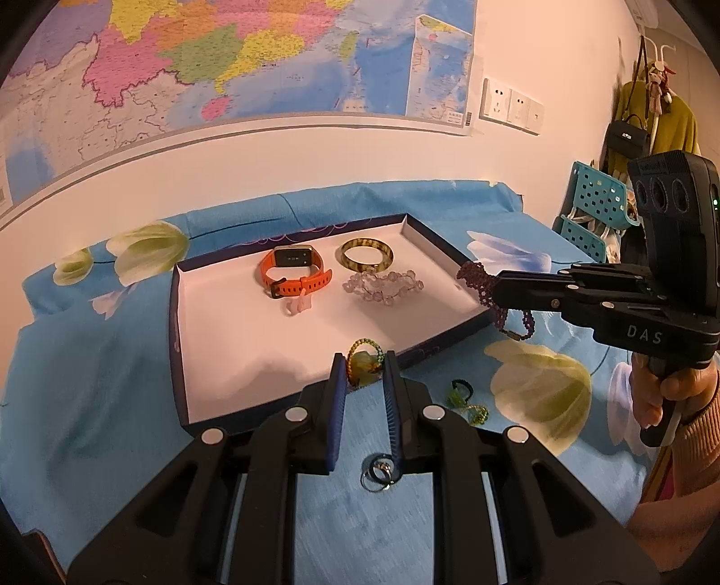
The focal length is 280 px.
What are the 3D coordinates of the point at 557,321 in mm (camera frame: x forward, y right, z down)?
(265, 228, 38)

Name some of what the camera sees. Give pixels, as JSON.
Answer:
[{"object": "small clear ring", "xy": [297, 307]}, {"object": "purple bracelet", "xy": [475, 277]}, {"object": "amber bangle", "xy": [366, 254]}, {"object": "small green-and-yellow beaded ring", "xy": [363, 360]}, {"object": "clear crystal bracelet", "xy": [383, 286]}, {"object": "orange watch", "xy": [295, 272]}]

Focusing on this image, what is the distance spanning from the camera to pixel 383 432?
6.74 inches

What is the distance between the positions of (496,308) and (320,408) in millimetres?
128

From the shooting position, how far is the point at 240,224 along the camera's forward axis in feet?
1.094

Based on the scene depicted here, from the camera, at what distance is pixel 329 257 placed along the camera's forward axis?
0.317 m

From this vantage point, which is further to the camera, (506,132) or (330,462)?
(506,132)

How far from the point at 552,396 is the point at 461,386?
0.094m

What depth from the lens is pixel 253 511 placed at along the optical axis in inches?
1.67

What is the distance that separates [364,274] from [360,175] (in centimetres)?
19.6

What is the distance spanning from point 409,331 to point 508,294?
11.0 cm

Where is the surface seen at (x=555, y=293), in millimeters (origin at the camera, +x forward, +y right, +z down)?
(127, 107, 2)

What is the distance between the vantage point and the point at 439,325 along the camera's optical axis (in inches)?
9.97

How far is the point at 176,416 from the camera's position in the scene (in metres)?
0.155

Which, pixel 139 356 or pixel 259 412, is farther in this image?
pixel 139 356

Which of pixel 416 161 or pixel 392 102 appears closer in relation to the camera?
pixel 392 102

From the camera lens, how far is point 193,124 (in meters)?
0.244

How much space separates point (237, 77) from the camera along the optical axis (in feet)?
0.763
